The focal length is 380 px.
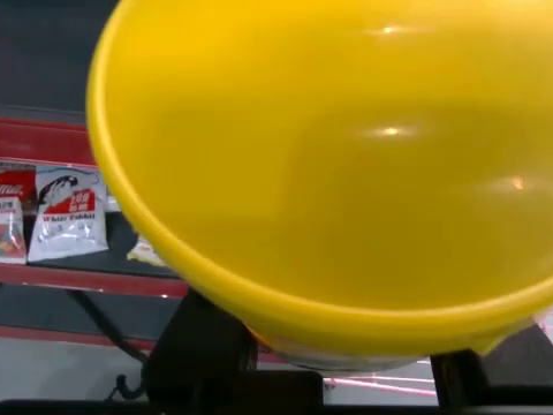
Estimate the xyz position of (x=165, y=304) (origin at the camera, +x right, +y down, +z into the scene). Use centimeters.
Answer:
(-30.4, 26.8, 106.2)

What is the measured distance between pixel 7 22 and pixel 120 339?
85.8 centimetres

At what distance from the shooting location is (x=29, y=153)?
341 millimetres

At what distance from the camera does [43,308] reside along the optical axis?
42.03 inches

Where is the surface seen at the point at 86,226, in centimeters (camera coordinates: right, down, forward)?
(-34.1, 3.5, 70.8)

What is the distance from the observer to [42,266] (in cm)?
70.7

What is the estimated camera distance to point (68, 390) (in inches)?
43.07

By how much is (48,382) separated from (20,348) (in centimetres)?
13.2

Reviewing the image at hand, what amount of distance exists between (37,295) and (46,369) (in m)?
0.22

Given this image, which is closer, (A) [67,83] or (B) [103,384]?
(A) [67,83]

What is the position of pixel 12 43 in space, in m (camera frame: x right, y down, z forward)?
(-0.244, -0.152, 0.368)

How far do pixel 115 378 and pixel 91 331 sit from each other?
16.5 cm

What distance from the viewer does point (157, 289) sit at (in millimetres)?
707

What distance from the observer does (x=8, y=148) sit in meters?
0.34

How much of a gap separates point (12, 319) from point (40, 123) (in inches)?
38.27

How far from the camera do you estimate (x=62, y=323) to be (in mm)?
1051

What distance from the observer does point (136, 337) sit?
1032 millimetres

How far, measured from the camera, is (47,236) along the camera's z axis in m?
0.71

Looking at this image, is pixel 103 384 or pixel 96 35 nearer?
pixel 96 35

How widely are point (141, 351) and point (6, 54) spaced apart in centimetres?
89.1
